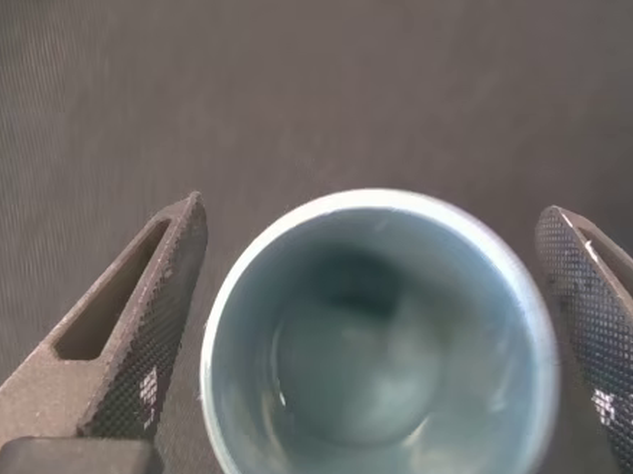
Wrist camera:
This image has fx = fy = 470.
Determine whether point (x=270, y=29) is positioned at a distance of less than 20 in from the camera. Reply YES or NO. YES.
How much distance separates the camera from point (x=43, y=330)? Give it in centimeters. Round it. About 20 cm.
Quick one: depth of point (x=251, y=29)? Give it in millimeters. About 225 mm.
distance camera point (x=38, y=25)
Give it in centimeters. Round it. About 23 cm.
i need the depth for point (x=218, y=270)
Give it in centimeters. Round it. About 20 cm.
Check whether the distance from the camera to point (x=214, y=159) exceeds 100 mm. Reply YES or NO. YES.
